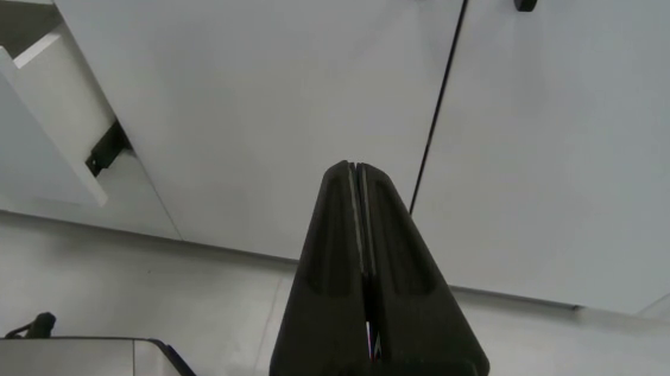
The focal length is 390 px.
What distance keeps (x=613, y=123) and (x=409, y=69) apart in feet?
0.708

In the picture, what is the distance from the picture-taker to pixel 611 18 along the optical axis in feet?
1.082

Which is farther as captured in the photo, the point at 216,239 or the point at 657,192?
the point at 216,239

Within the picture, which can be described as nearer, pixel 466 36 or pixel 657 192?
pixel 466 36

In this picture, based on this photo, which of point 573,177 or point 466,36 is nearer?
point 466,36

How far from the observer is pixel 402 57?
0.389 m

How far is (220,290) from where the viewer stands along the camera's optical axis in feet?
2.519

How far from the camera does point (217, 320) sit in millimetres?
729

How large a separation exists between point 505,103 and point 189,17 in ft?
1.098

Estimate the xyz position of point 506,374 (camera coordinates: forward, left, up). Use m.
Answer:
(0.673, -0.294, -0.321)

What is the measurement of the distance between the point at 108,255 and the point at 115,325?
0.537ft

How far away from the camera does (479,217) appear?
55.5 centimetres

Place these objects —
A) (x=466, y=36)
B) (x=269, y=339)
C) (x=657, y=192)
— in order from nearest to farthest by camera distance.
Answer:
(x=466, y=36)
(x=657, y=192)
(x=269, y=339)

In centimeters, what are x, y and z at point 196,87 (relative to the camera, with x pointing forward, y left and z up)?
(44.4, 16.0, 11.6)

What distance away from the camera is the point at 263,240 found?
68.7 centimetres

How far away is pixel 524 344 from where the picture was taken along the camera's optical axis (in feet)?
2.306

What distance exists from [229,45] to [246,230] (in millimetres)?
356

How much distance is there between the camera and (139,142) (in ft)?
1.746

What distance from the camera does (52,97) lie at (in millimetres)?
427

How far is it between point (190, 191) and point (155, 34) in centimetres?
26.9

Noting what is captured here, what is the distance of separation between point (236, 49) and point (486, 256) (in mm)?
475

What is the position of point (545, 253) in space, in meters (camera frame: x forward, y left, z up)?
(0.580, -0.311, -0.097)

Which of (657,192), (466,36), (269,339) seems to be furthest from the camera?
(269,339)
